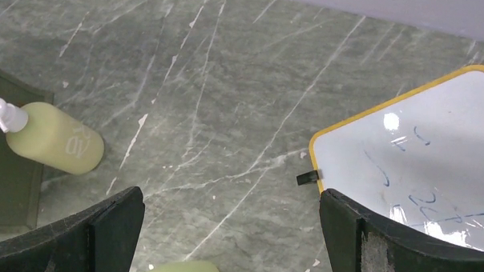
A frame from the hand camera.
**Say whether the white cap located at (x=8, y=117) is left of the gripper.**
yes

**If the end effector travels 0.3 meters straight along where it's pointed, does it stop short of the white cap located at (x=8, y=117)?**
no

